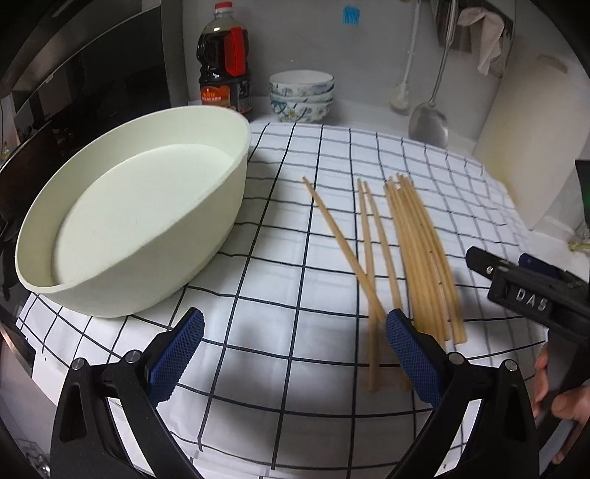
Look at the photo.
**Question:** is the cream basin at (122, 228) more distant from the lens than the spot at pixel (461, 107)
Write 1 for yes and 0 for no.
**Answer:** 0

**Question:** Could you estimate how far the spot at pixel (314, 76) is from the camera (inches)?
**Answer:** Around 13.0 in.

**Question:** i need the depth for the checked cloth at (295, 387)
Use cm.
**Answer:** Roughly 12.9 cm.

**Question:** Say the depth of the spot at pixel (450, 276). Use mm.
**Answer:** Approximately 188 mm.

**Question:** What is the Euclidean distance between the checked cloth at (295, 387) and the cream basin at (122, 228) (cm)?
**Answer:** I get 20.9 cm.

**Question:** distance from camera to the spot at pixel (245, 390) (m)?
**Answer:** 0.124 m or so.

